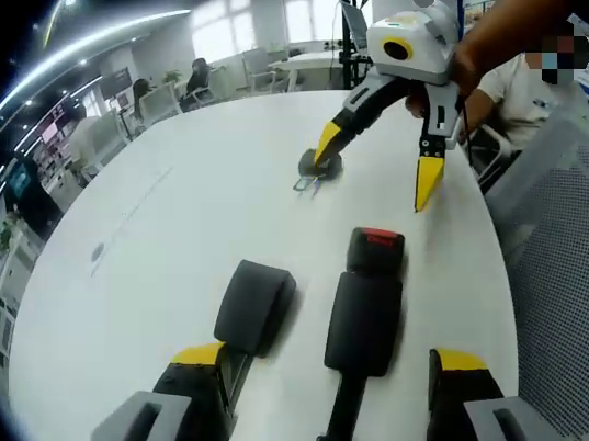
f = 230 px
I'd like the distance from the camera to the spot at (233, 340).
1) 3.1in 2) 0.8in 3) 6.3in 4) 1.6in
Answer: 3
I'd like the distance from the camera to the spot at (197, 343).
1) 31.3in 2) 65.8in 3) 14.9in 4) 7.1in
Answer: 4
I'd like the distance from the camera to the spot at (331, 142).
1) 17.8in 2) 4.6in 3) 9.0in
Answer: 3
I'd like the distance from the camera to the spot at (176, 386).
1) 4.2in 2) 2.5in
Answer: 2
